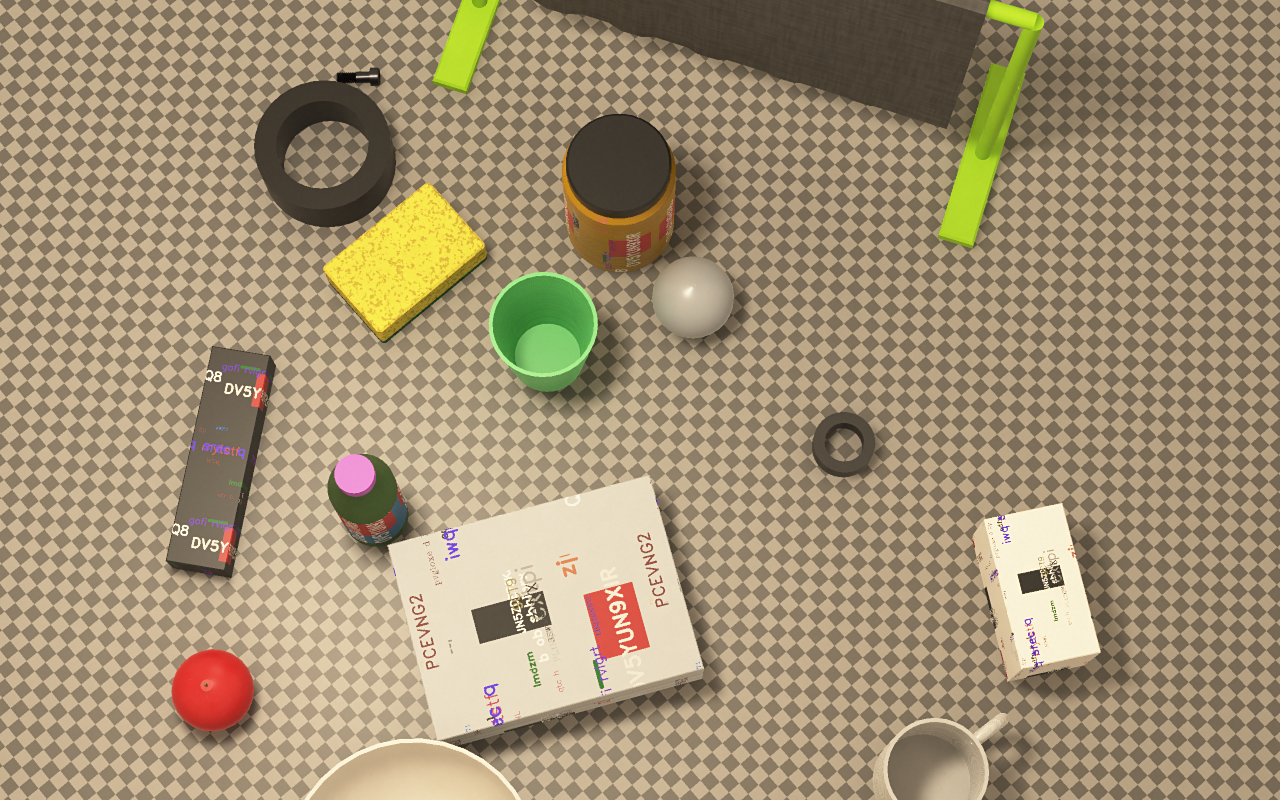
By my estimate, the ball at (693, 297) is 1.99 meters from the camera.
The direct distance between the box at (1035, 592) and the mug at (935, 761) works out to 0.16 meters.
The spot at pixel (845, 656) is at a depth of 1.99 meters.
The bottle at (368, 499) sits 1.88 meters from the camera.
The estimated distance from the spot at pixel (357, 385) to the bottle at (368, 499) is 0.18 meters.
In camera coordinates, the box at (1035, 592) has a depth of 1.92 meters.
The distance from the camera to the mug at (935, 761) is 1.96 meters.
